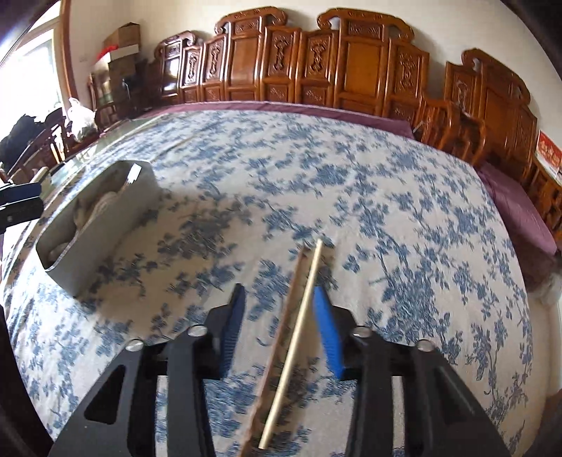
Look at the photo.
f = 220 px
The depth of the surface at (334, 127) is 0.450 metres.
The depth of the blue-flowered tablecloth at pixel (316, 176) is 0.302 metres.
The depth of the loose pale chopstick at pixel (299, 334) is 0.155 metres.
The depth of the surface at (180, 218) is 0.249 metres.
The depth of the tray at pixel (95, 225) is 0.179 metres.
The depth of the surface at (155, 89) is 1.310 metres.
